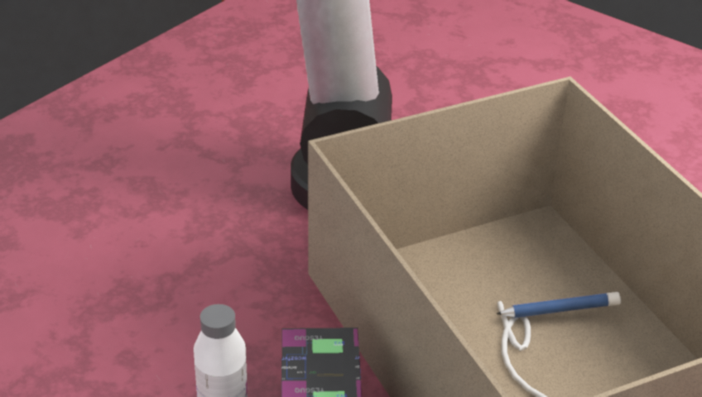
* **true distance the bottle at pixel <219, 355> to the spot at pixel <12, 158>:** 0.51 meters.
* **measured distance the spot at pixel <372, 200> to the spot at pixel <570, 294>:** 0.23 meters.
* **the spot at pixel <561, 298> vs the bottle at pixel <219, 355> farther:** The spot at pixel <561, 298>.
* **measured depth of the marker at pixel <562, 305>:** 1.24 meters.
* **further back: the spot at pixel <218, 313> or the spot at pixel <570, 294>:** The spot at pixel <570, 294>.
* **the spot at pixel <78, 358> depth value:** 1.20 meters.
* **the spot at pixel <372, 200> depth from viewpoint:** 1.28 meters.
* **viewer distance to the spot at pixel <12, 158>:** 1.46 meters.
